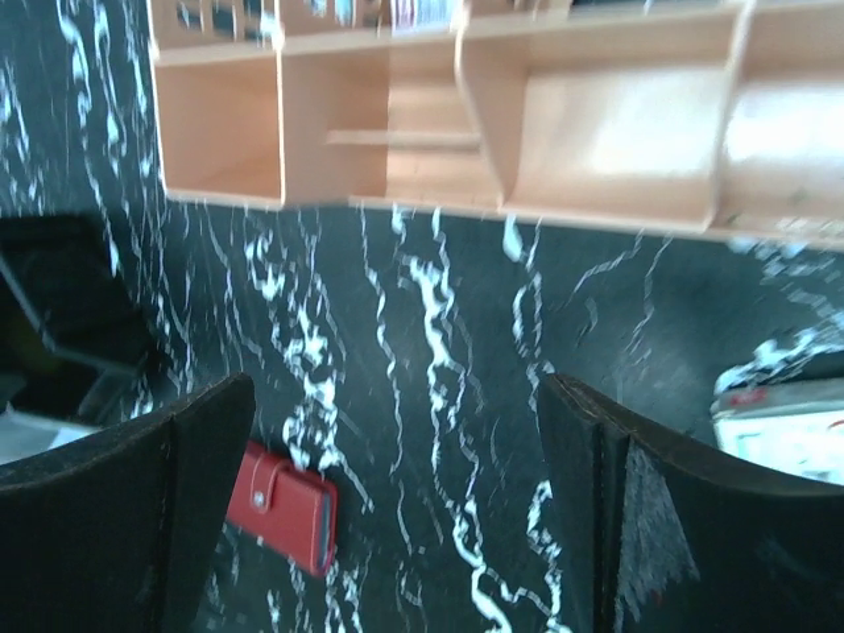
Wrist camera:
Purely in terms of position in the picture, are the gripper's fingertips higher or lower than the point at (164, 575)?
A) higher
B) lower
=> A) higher
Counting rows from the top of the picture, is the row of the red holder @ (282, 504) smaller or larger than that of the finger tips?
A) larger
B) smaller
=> A) larger
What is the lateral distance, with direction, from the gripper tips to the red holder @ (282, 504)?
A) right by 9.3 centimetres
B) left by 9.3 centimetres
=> B) left by 9.3 centimetres
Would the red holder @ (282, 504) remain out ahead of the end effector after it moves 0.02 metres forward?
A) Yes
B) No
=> A) Yes
